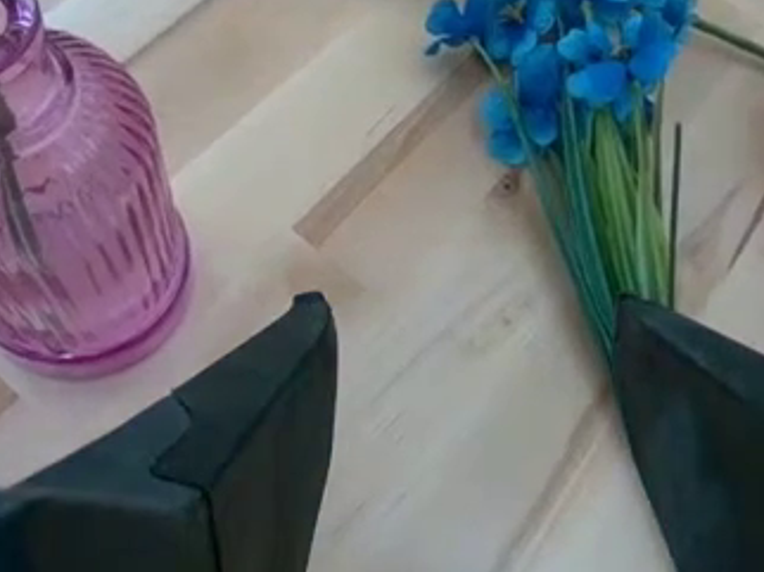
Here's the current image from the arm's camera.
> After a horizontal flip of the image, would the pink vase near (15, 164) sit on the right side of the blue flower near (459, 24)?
yes
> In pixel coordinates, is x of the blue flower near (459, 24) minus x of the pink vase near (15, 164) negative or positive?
positive
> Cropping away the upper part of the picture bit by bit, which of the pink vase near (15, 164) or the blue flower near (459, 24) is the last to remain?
the pink vase
